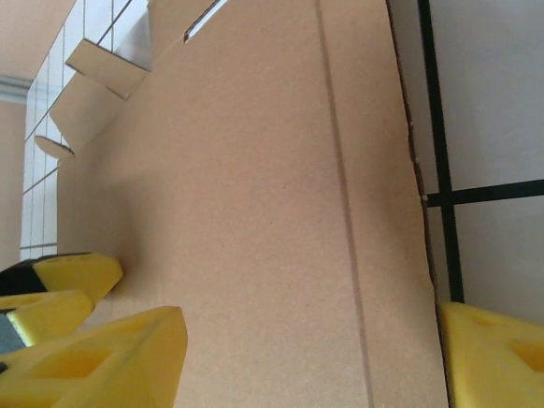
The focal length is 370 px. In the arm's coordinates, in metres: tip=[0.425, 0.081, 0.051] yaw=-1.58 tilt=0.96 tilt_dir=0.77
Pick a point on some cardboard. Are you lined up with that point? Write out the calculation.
Cardboard: pixel (113, 71)
Spot straight below the gripper: (391, 305)
Gap right in the image ≈ -0.218 m
Gap up in the image ≈ 0.155 m
Image right, in the arm's axes = (cos(yaw), sin(yaw)) = (cos(-1.58), sin(-1.58)) = (-0.009, -1.000)
Image up, in the arm's axes = (-sin(yaw), cos(yaw)) = (1.000, -0.009)
Move = gap right * image right + gap up * image up = -0.218 * (-0.009, -1.000) + 0.155 * (1.000, -0.009) = (0.157, 0.217) m
New position = tip + move = (0.425, 0.081) + (0.157, 0.217) = (0.582, 0.298) m
Length of the move = sqrt(0.157^2 + 0.217^2) = 0.268 m
Lined up (within 0.02 m)? 0.268 >= 0.02, so no
